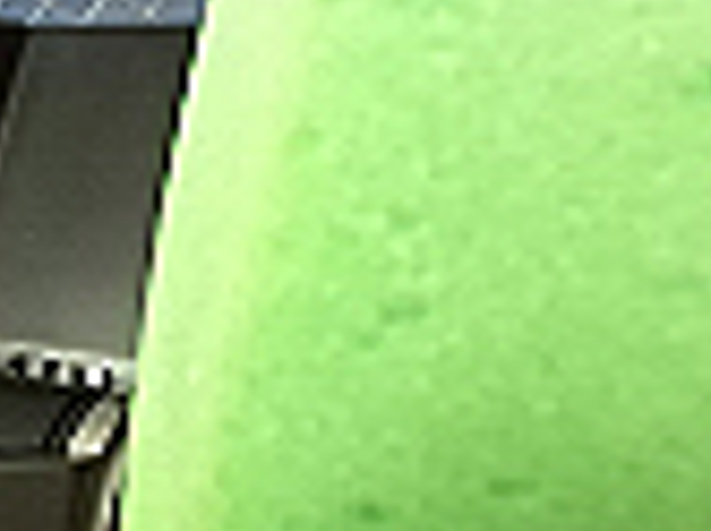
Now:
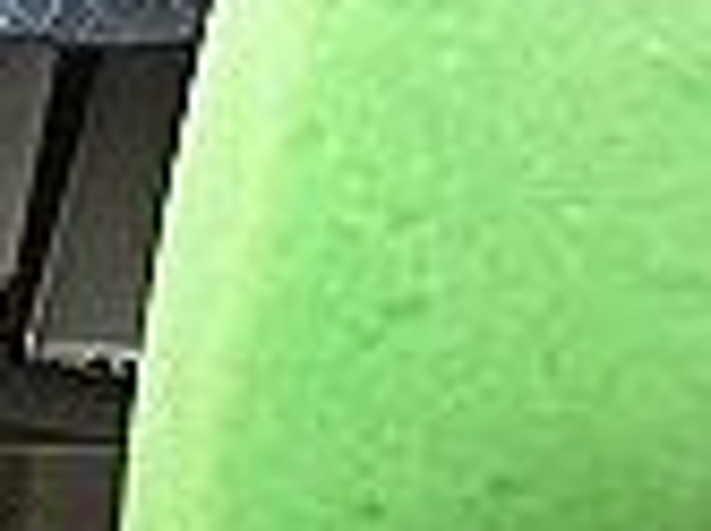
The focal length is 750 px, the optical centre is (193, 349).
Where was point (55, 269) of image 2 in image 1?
out of view
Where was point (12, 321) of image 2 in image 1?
out of view
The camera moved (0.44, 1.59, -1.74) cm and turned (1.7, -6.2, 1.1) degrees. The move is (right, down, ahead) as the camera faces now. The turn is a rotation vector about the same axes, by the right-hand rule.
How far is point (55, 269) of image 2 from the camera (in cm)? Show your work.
Same point in image 1: out of view, so can't triangulate
Estimated depth: about 54.2 cm
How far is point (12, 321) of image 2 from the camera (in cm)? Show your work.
Same point in image 1: out of view, so can't triangulate
Estimated depth: about 51.6 cm
